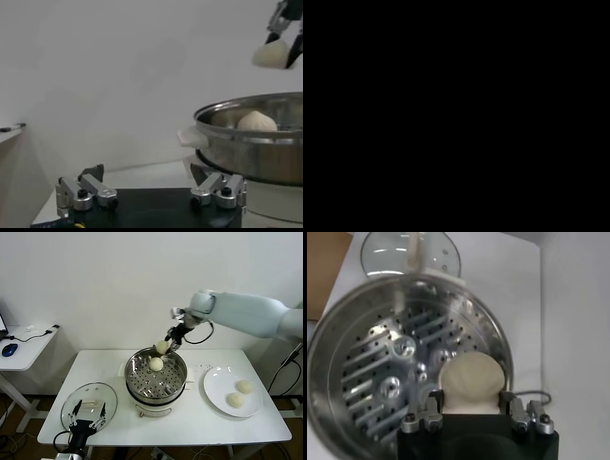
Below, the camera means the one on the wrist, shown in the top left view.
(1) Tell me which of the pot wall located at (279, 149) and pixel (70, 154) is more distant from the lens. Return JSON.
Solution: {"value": "pixel (70, 154)"}
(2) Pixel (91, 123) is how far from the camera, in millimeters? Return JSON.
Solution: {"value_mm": 717}
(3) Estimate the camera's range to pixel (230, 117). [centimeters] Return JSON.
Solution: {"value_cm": 51.9}
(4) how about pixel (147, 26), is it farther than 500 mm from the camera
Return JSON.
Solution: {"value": true}
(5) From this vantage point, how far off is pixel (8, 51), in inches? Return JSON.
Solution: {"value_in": 25.5}
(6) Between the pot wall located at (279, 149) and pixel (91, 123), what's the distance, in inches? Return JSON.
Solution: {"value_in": 22.3}
